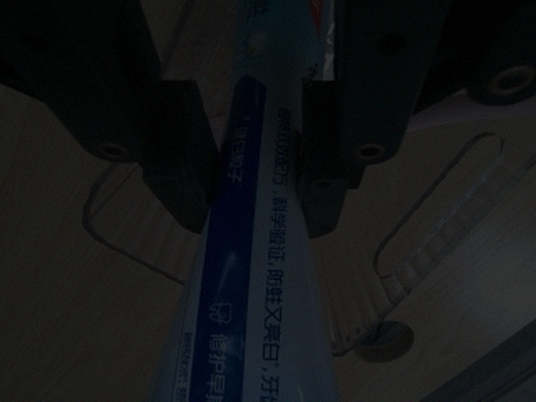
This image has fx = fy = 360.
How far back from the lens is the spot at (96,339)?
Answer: Around 27.7 cm.
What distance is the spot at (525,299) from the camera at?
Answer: Around 26.4 cm.
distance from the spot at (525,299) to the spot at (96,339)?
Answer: Around 32.4 cm.
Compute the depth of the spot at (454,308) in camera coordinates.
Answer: Around 26.8 cm.
